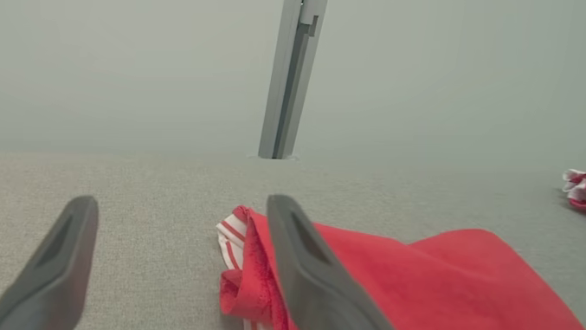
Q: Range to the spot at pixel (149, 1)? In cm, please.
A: 63.7 cm or so.
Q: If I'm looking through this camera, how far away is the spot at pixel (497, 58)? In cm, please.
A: It's 86.5 cm away.
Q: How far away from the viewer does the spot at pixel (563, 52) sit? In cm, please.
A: Its depth is about 90.0 cm.
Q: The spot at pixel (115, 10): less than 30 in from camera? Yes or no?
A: Yes.
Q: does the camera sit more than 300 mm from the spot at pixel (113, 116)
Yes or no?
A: Yes.
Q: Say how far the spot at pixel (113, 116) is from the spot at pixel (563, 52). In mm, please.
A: Approximately 826 mm.
